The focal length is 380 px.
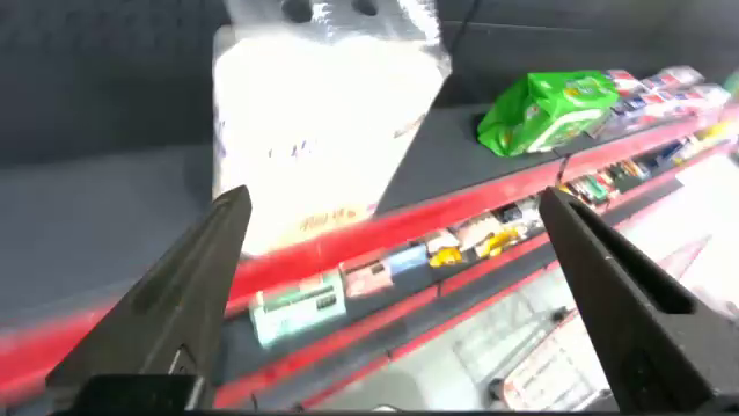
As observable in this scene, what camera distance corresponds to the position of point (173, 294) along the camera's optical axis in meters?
0.081

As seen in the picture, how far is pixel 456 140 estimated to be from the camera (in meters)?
0.514

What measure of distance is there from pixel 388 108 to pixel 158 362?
0.215 meters

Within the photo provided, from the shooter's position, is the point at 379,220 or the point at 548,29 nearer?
the point at 379,220

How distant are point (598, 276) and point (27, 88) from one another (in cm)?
44.3

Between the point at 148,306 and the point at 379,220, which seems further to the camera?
the point at 379,220

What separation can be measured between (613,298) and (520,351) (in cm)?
156.7

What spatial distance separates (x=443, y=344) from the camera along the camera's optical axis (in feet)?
4.395

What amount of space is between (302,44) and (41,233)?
0.229m

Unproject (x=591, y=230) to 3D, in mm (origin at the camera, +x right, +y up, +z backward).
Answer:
(63, -6, -108)

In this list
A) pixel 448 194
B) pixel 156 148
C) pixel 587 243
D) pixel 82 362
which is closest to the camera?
pixel 82 362

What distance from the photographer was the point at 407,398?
1.176m

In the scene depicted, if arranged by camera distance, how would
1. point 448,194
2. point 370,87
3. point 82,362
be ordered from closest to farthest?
point 82,362 → point 370,87 → point 448,194

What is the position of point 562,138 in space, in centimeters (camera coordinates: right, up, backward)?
(28.5, 10.3, -56.4)

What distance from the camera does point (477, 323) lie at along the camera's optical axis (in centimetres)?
145.1

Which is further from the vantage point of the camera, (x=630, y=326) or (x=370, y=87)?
(x=370, y=87)

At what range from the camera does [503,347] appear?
1443 millimetres

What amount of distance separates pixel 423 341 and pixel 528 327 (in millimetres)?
568

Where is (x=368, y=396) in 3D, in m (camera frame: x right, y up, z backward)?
(-0.006, -0.573, -1.124)

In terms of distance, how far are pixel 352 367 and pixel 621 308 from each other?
1075 mm

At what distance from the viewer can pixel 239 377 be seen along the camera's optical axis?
0.593 m

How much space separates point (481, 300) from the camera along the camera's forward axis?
4.492 feet

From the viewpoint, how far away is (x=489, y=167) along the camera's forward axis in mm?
503
